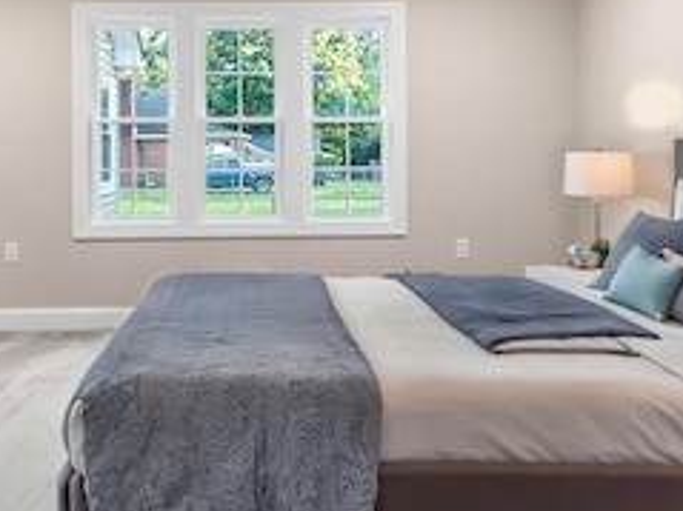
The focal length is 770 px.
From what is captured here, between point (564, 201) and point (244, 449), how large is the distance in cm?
396

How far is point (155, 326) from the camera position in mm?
2565

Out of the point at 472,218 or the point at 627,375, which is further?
the point at 472,218

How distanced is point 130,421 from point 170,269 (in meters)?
3.29

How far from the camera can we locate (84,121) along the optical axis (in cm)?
495

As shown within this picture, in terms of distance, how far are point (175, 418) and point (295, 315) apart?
90 centimetres

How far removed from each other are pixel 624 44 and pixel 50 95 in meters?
3.65

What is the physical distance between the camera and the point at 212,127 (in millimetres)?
5225

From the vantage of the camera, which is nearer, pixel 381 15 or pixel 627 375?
pixel 627 375

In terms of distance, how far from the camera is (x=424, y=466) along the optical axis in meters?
2.14

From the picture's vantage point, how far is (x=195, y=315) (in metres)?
2.75

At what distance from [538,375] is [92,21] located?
3.96 meters

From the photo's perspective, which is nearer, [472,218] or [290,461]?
[290,461]

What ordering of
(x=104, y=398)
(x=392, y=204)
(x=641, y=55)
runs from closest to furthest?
(x=104, y=398) → (x=641, y=55) → (x=392, y=204)

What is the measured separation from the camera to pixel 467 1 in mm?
5211

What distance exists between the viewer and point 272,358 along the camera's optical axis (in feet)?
7.34

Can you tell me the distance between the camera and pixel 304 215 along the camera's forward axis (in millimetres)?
5334

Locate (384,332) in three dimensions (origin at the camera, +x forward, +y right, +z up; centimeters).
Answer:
(267, 12, -24)

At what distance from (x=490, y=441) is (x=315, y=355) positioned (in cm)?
52

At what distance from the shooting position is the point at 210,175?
17.3 feet

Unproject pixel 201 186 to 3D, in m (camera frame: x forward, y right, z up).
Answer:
(5.24, -1.00, 0.49)

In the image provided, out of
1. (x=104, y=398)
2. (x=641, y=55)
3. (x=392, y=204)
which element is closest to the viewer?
(x=104, y=398)

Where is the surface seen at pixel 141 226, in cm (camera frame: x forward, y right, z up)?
(514, -139, 21)
